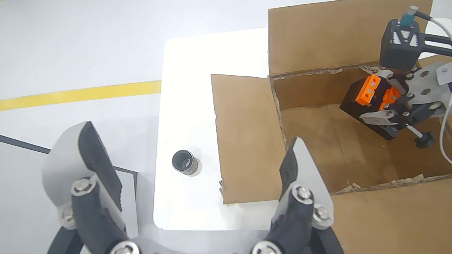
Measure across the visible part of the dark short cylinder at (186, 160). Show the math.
Real span ≈ 4.9 cm
Edges: (177, 170), (192, 155)
Span in pixels = √((192 - 177)² + (170 - 155)²) = 21 px
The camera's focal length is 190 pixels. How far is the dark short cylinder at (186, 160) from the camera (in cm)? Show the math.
Distance = focal length × real span / span in pixels = 190 × 4.9 / 21 = 44.3 cm
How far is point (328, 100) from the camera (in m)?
0.489
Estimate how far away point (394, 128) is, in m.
0.294
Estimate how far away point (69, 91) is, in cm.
139.0
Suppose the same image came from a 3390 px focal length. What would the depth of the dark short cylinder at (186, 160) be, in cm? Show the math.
Distance = focal length × real span / span in pixels = 3390 × 4.9 / 21 = 791.0 cm
